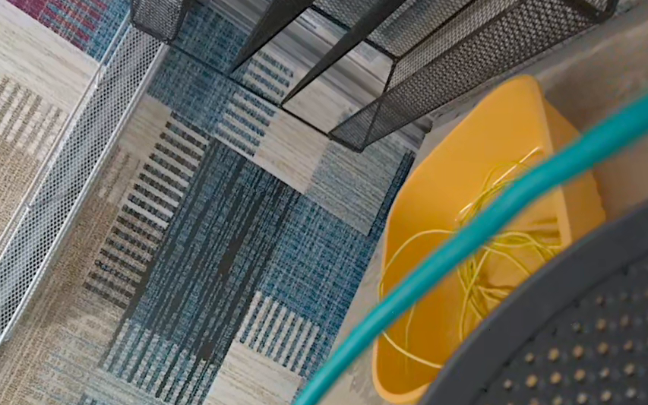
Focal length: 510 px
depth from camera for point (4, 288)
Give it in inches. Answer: around 20.2in
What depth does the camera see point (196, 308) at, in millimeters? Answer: around 648mm
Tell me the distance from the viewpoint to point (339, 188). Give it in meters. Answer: around 0.756m
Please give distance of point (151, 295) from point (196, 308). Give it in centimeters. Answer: around 6.1cm
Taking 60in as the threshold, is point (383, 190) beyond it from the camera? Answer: no
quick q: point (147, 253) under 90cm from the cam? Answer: yes
